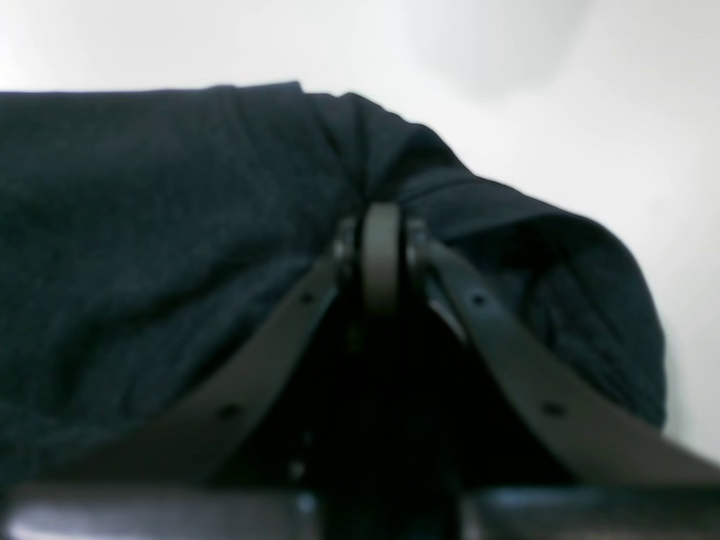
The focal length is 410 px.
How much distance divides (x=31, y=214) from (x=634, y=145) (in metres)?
0.214

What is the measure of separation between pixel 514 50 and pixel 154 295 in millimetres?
163

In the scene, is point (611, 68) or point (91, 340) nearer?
point (91, 340)

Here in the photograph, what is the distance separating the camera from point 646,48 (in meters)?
0.171

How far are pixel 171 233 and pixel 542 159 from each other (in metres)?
0.134

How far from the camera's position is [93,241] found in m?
0.132

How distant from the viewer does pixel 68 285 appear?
129mm

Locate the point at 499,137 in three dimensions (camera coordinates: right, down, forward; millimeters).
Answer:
(54, -51, 155)

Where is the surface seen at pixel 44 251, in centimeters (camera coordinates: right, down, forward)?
(-9.4, -0.6, 13.1)

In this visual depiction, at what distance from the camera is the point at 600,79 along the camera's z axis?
6.48 inches

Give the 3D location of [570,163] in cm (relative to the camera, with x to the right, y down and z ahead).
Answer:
(8.2, -4.2, 15.4)

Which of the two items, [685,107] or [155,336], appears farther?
[685,107]

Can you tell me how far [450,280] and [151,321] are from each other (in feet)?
0.292

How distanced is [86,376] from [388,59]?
14.8 centimetres

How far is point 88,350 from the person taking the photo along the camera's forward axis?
125 mm

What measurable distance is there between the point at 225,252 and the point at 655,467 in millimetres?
115

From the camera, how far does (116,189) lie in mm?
133

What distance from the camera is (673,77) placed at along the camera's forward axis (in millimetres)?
168

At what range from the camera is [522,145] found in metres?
0.154

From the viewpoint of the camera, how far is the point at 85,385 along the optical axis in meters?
0.123
